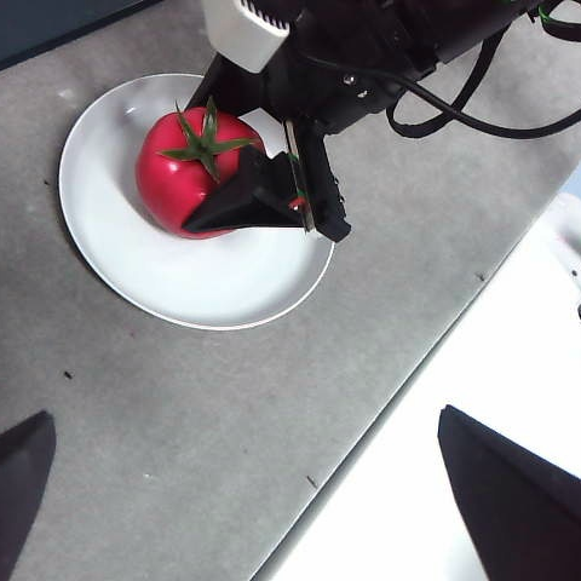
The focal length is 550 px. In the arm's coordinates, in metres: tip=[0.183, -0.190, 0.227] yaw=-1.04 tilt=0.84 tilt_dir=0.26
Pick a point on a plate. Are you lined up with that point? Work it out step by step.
Plate: at (193, 285)
Going straight down, the gripper lands at: (144, 501)
Gap right in the picture ≈ 0.020 m
Gap up in the picture ≈ 0.129 m
Picture right, in the arm's axes = (cos(yaw), sin(yaw)) = (cos(-1.04), sin(-1.04)) = (0.506, -0.862)
Picture up, in the arm's axes = (-sin(yaw), cos(yaw)) = (0.862, 0.506)
Move = gap right × picture right + gap up × picture up = 0.020 × (0.506, -0.862) + 0.129 × (0.862, 0.506) = (0.121, 0.048) m
New position = tip + move = (0.183, -0.190) + (0.121, 0.048) = (0.304, -0.142) m
Distance to move = √(0.121² + 0.048²) = 0.130 m
Lined up (within 0.02 m)? 0.130 ≥ 0.02, so no
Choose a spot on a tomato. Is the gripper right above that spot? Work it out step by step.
Tomato: at (173, 182)
Going straight down, the gripper lands at: (144, 501)
Gap right in the picture ≈ -0.005 m, after correcting for the viewing angle (in raw pixels, the point is right of the landing spot)
Gap up in the picture ≈ 0.162 m
Picture right, in the arm's axes = (cos(yaw), sin(yaw)) = (cos(-1.04), sin(-1.04)) = (0.506, -0.862)
Picture up, in the arm's axes = (-sin(yaw), cos(yaw)) = (0.862, 0.506)
Move = gap right × picture right + gap up × picture up = -0.005 × (0.506, -0.862) + 0.162 × (0.862, 0.506) = (0.137, 0.086) m
New position = tip + move = (0.183, -0.190) + (0.137, 0.086) = (0.320, -0.104) m
Distance to move = √(0.137² + 0.086²) = 0.162 m
Lined up (within 0.02 m)? 0.162 ≥ 0.02, so no
